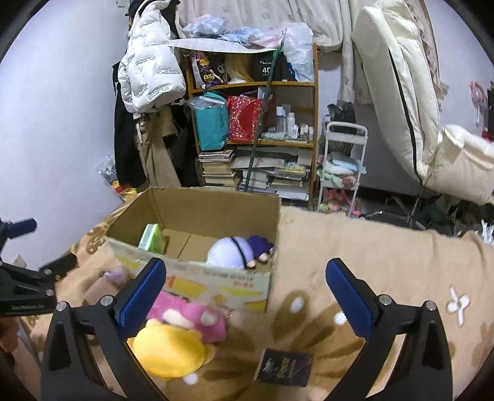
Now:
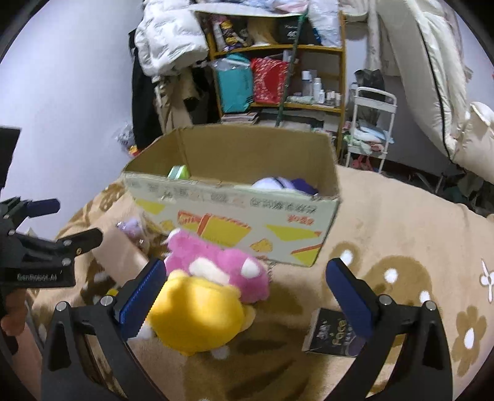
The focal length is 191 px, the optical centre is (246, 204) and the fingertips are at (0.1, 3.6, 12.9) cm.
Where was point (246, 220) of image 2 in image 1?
[203, 282]
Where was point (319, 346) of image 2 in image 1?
[265, 378]
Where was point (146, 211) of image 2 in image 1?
[127, 265]
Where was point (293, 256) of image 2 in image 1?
[246, 306]
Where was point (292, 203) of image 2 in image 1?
[234, 274]
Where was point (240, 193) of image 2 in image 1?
[194, 266]
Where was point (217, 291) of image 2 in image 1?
[182, 336]
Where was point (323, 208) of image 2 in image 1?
[258, 278]
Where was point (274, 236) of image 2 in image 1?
[227, 293]
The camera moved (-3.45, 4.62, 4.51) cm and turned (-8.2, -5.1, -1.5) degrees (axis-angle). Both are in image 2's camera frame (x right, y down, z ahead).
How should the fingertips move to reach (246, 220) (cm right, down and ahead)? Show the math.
Match in image 1: (203, 282)
Lens distortion: too large to triangulate
Depth ≈ 18.1 cm
Right of the camera = (x - centre x) × depth / focal length = (246 - 246) × 18.1 / 191 = 0.0 cm
Down from the camera = (y - centre y) × depth / focal length = (220 - 204) × 18.1 / 191 = 1.5 cm
From the fingertips = (right, down, depth) - fingertips = (0.0, 1.5, 18.1) - (0.1, 3.6, 12.9) = (-0.1, -2.1, 5.2) cm
Would the fingertips close on that exact spot? no
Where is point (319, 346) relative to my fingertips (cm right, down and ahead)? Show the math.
Match in image 1: (265, 378)
Lens distortion: too large to triangulate
Depth ≈ 12.7 cm
Right of the camera ≈ 6.6 cm
Down from the camera ≈ 12.8 cm
From the fingertips = (right, down, depth) - fingertips = (6.6, 12.8, 12.7) - (0.1, 3.6, 12.9) = (6.5, 9.2, -0.2) cm
Would the fingertips close on that exact spot? no
